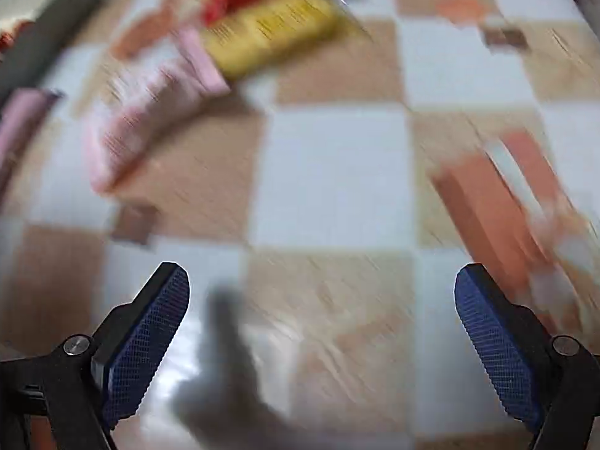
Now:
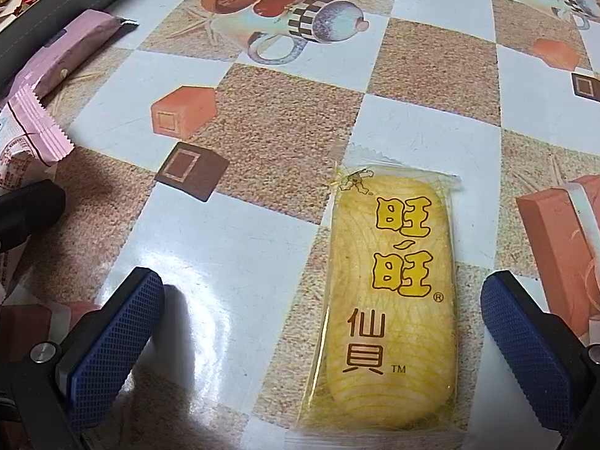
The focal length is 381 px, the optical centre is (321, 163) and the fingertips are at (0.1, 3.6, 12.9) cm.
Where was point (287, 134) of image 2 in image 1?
[208, 169]
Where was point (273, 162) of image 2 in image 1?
[201, 198]
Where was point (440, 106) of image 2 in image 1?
[345, 100]
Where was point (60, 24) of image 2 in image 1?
out of view
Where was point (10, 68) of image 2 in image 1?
out of view
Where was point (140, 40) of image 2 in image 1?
[69, 108]
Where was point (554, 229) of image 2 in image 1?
[477, 196]
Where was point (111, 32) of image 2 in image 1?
[41, 108]
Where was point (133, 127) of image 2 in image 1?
[79, 196]
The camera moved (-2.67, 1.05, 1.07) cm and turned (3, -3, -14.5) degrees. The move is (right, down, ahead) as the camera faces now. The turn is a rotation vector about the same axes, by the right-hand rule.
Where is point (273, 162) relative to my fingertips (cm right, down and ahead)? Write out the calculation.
Match in image 1: (201, 198)
Lens distortion: too large to triangulate
Depth by eye ≈ 13.9 cm
Right of the camera = (x − centre x) × depth / focal length = (273 − 321) × 13.9 / 381 = -1.8 cm
Down from the camera = (y − centre y) × depth / focal length = (162 − 163) × 13.9 / 381 = 0.0 cm
Offset = (right, down, depth) − fingertips = (-1.8, 0.0, 13.9) − (0.1, 3.6, 12.9) = (-1.9, -3.6, 1.0) cm
Between the fingers? no
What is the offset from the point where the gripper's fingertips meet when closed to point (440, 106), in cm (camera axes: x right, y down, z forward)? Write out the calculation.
Match in image 1: (345, 100)
Lens distortion: too large to triangulate
Depth by eye ≈ 15.7 cm
Right of the camera ≈ 5.1 cm
Down from the camera ≈ -2.5 cm
Offset = (right, down, depth) − fingertips = (5.1, -2.5, 15.7) − (0.1, 3.6, 12.9) = (5.0, -6.1, 2.8) cm
Between the fingers? no
